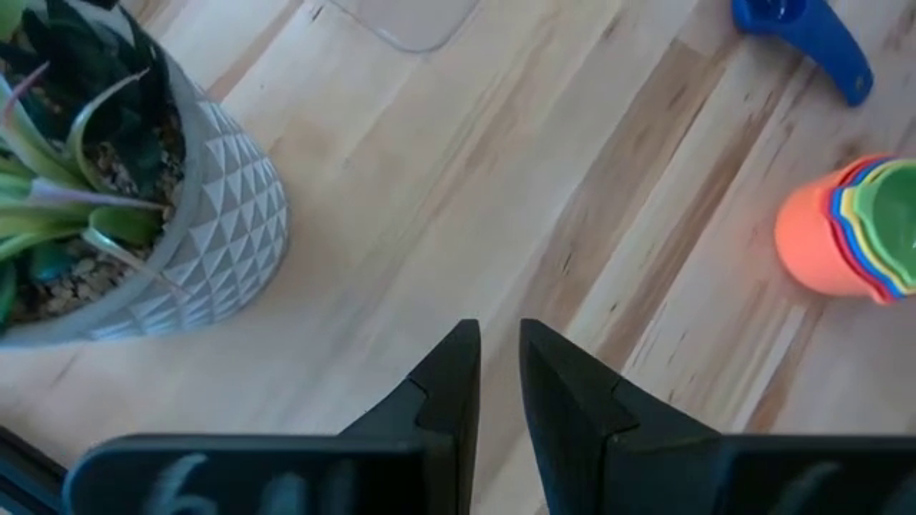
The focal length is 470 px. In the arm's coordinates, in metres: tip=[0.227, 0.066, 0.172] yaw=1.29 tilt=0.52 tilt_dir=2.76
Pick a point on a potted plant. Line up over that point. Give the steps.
Potted plant: pixel (145, 199)
Going straight down, the gripper lands at: (460, 341)
Gap right in the picture ≈ -0.120 m
Gap up in the picture ≈ 0.049 m
Picture right, in the arm's axes = (cos(yaw), sin(yaw)) = (cos(1.29), sin(1.29)) = (0.277, 0.961)
Picture up, in the arm's axes = (-sin(yaw), cos(yaw)) = (-0.961, 0.277)
Move = gap right × picture right + gap up × picture up = -0.120 × (0.277, 0.961) + 0.049 × (-0.961, 0.277) = (-0.080, -0.102) m
New position = tip + move = (0.227, 0.066) + (-0.080, -0.102) = (0.147, -0.036) m
Length of the move = √((-0.080)² + (-0.102)²) = 0.130 m
Lined up before the move (within 0.02 m)? 0.130 ≥ 0.02, so no
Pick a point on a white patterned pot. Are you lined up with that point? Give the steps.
White patterned pot: pixel (218, 252)
Going straight down, the gripper lands at: (460, 341)
Gap right in the picture ≈ -0.108 m
Gap up in the picture ≈ 0.036 m
Picture right, in the arm's axes = (cos(yaw), sin(yaw)) = (cos(1.29), sin(1.29)) = (0.277, 0.961)
Picture up, in the arm's axes = (-sin(yaw), cos(yaw)) = (-0.961, 0.277)
Move = gap right × picture right + gap up × picture up = -0.108 × (0.277, 0.961) + 0.036 × (-0.961, 0.277) = (-0.065, -0.094) m
New position = tip + move = (0.227, 0.066) + (-0.065, -0.094) = (0.162, -0.028) m
Length of the move = √((-0.065)² + (-0.094)²) = 0.114 m
Lined up (within 0.02 m)? 0.114 ≥ 0.02, so no
